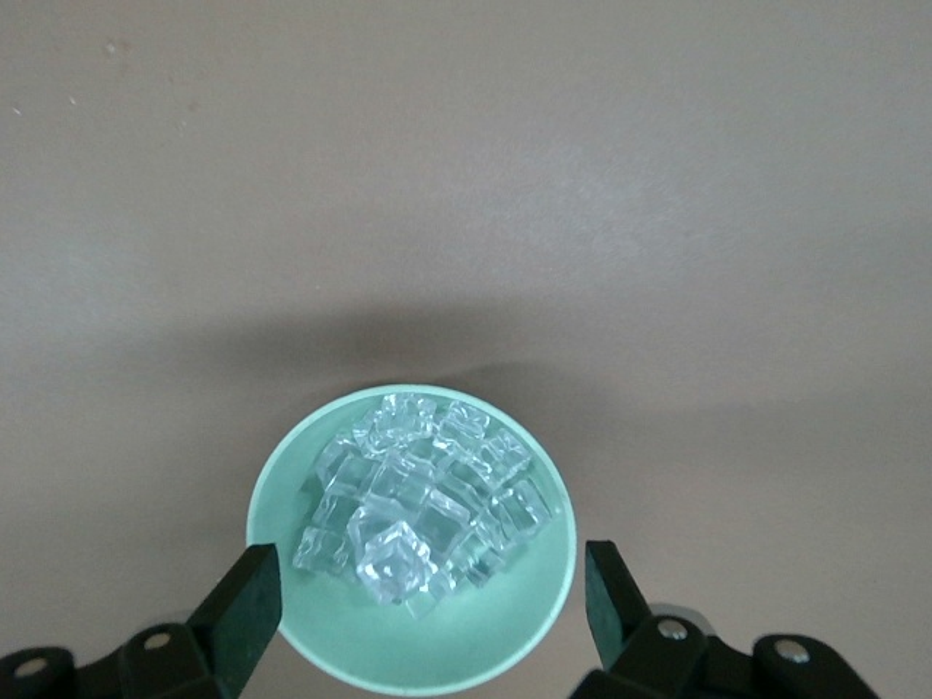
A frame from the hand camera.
[request] How far is the ice @ (393, 568) laterally from where the fingertips are? Give it in inches. Roughly is fine.
[reply] 1 in left.
[request] How far is the pale green bowl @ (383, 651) laterally from where the fingertips are? Give it in inches. Roughly is fine.
[reply] 1 in left.
[request] In camera terms, does the TCP go up or down to point at the pale green bowl?
[reply] Down.
[request] How far in front of the end effector tip, along its axis, is the pale green bowl? Give it in inches. Roughly is fine.
[reply] 3 in.
[request] How far must I push the gripper forward so the fingertips line up with the ice @ (393, 568)? Give it in inches. Roughly is fine.
[reply] 3 in.
